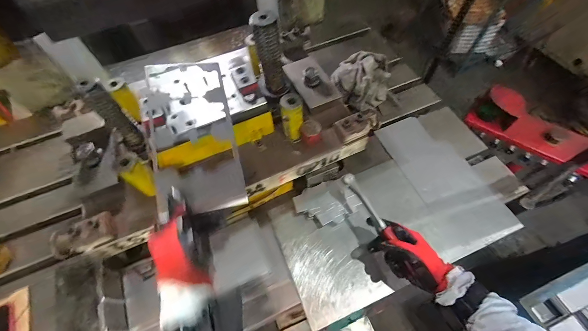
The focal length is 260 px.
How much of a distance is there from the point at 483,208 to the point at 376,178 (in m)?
0.247

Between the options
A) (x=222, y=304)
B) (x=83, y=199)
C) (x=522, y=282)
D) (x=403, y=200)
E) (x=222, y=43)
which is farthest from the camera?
(x=522, y=282)

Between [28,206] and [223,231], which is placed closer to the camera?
[223,231]

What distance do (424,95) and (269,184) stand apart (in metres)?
0.564

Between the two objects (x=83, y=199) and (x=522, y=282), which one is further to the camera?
(x=522, y=282)

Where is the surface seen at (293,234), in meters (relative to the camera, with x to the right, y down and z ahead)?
(-0.002, 0.155, 0.590)

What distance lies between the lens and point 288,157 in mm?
541

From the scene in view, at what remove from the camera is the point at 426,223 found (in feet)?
1.946

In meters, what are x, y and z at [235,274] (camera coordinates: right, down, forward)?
(-0.117, 0.218, 0.526)

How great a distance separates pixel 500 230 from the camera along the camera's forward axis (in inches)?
22.60

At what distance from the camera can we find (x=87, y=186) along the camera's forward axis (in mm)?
510

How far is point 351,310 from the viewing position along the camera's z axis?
51.7 cm

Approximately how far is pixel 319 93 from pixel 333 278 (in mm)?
401

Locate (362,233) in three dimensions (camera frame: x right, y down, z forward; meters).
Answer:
(0.150, 0.147, 0.573)

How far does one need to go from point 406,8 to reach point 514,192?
1563mm

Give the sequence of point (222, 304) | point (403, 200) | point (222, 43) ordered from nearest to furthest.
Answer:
1. point (222, 304)
2. point (403, 200)
3. point (222, 43)

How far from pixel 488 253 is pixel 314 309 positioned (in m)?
1.629

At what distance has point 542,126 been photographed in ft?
3.198

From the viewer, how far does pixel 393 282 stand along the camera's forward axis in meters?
0.527

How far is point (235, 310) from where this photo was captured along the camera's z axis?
30.2cm

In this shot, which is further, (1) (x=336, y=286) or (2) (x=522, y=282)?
(2) (x=522, y=282)

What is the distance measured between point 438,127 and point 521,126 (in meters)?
0.471

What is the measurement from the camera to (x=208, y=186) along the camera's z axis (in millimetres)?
379
